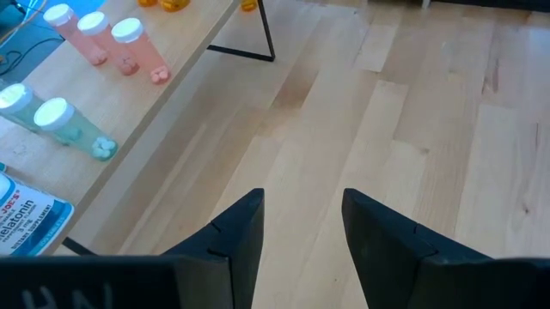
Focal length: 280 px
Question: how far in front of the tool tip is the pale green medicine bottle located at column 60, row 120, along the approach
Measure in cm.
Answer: 10.6

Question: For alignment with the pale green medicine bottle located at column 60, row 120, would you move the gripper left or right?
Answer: left

